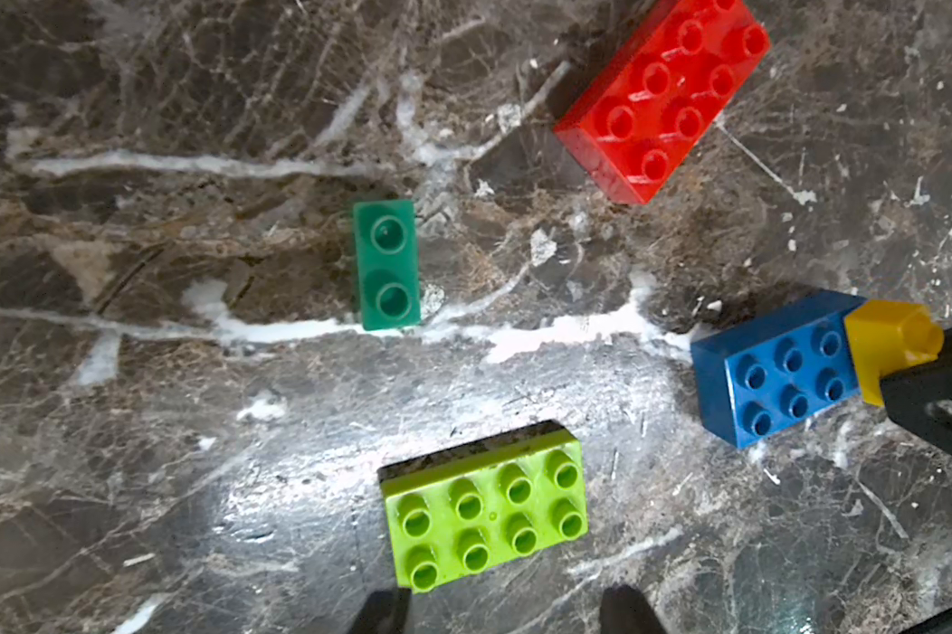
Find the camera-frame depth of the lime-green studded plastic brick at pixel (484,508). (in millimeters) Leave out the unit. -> 183
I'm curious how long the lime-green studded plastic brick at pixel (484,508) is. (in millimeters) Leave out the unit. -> 62
